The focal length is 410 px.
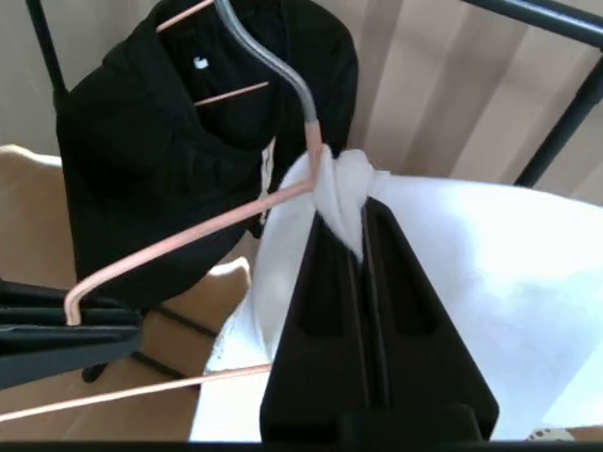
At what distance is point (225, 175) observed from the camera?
666 millimetres

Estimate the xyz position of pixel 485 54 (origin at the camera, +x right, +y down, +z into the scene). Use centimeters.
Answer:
(31.7, -29.5, 67.5)

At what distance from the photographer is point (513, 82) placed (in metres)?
0.695

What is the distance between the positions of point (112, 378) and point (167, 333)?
187 mm

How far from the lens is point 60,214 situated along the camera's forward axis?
1.470m

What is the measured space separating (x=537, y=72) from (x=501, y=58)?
0.066 metres

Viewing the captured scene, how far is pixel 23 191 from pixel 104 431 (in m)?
0.952

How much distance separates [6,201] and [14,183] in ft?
0.276

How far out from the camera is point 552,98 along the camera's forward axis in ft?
2.271

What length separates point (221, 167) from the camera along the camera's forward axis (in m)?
0.653

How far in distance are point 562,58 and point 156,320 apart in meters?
1.218

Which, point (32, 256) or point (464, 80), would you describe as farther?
point (32, 256)

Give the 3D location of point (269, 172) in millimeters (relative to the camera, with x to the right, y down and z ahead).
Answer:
(-58, -97, 745)

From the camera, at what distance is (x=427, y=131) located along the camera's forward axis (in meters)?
0.844

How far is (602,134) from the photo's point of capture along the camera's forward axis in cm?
70.9

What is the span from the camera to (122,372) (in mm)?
1164

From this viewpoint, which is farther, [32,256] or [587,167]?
[32,256]

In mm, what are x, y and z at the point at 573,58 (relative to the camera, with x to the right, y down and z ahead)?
(443, -273, 627)

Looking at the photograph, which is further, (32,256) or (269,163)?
(32,256)

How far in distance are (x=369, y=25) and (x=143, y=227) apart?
52.8 centimetres

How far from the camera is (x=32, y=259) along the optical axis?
4.459 ft
